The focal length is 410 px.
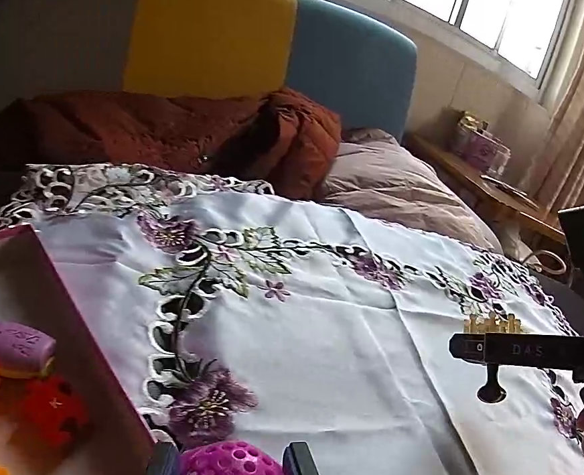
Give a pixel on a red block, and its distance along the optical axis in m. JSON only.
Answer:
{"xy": [52, 409], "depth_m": 0.176}

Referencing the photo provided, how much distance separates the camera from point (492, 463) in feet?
0.879

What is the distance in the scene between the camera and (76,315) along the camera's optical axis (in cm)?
22.8

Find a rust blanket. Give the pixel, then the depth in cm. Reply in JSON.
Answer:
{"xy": [173, 131], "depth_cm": 75.8}

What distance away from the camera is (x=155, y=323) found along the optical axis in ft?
0.947

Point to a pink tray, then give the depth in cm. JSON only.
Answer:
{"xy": [99, 359], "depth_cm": 20.5}

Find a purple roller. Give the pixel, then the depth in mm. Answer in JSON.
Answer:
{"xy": [5, 346], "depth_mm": 186}

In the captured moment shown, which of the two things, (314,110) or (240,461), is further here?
(314,110)

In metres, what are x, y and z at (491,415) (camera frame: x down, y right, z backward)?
(0.147, 0.189, -0.322)

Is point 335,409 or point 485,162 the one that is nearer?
point 335,409

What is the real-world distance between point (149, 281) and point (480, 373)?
32.8 cm

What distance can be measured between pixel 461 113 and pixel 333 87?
739 millimetres

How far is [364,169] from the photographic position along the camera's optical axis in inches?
32.44

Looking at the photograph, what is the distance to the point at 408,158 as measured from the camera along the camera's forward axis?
90.1 centimetres

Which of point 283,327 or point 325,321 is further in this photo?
point 325,321

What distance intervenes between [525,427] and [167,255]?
1.255 feet

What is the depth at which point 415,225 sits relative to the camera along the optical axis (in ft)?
2.390

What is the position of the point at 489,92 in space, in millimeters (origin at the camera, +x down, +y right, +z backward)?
(-637, 812, -1498)

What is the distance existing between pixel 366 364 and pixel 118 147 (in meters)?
0.555

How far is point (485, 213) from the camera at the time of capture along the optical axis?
3.527 feet

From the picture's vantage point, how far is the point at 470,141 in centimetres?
142.1
